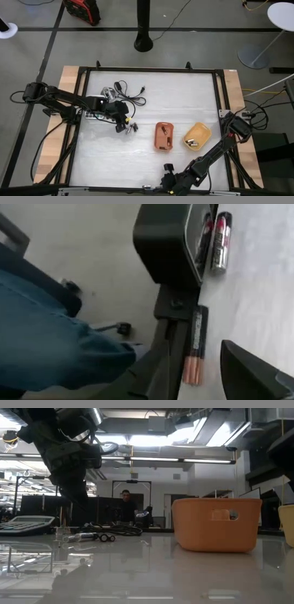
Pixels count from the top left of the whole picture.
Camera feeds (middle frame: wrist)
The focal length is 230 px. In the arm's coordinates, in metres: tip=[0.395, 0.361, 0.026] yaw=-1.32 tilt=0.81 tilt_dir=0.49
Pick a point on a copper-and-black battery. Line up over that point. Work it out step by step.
Copper-and-black battery: pixel (196, 345)
Spot straight below the gripper: (203, 359)
Gap right in the picture ≈ -0.003 m
Gap up in the picture ≈ 0.008 m
Picture right, in the arm's axes = (cos(yaw), sin(yaw)) = (cos(-1.32), sin(-1.32)) = (0.248, -0.969)
Picture up, in the arm's axes = (-sin(yaw), cos(yaw)) = (0.969, 0.248)
Move = gap right · picture right + gap up · picture up = -0.003 · (0.248, -0.969) + 0.008 · (0.969, 0.248) = (0.007, 0.005) m
Goal = tip + move = (0.395, 0.361) + (0.007, 0.005) = (0.402, 0.366) m
Distance to move = √(0.007² + 0.005²) = 0.009 m
Lined up before the move (within 0.02 m)? 0.009 < 0.02, so yes
